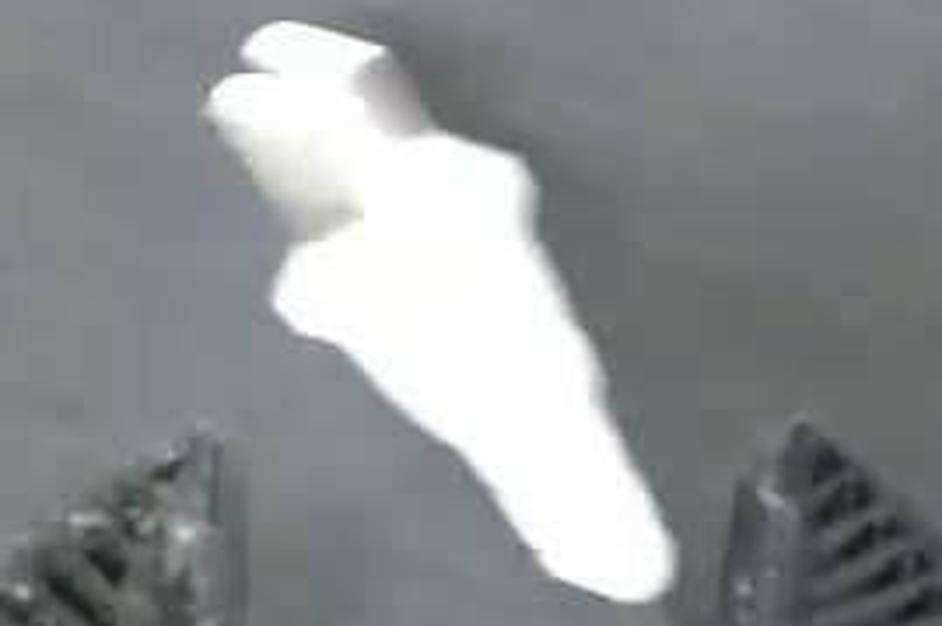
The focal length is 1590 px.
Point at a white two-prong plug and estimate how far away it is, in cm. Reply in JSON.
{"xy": [414, 271], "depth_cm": 14.4}
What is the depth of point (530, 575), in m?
0.158
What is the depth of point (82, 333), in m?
0.150
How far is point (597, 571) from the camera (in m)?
0.157
